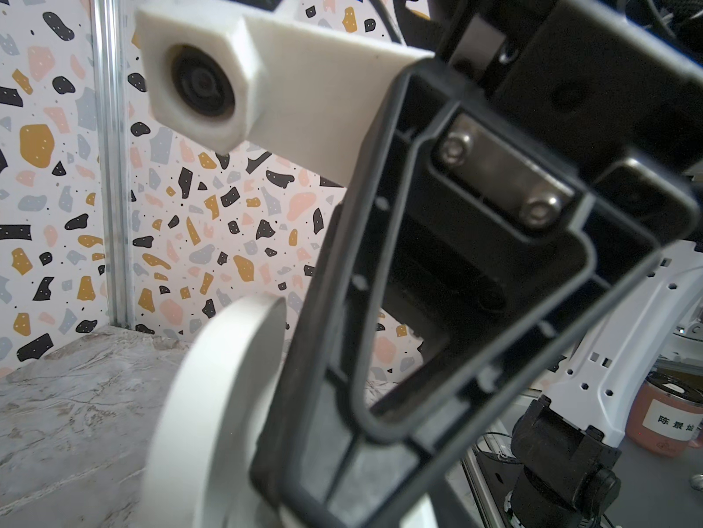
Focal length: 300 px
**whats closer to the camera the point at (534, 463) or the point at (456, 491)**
the point at (534, 463)

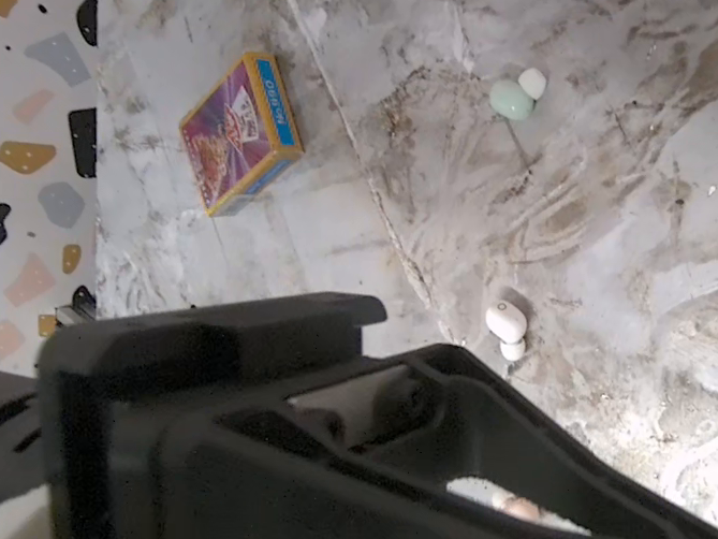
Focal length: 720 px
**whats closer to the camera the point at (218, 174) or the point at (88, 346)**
the point at (88, 346)

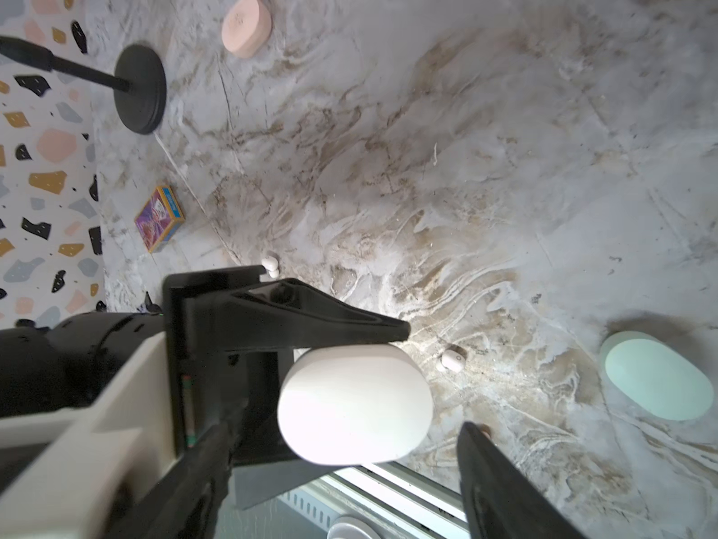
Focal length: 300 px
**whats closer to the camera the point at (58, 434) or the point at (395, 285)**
the point at (58, 434)

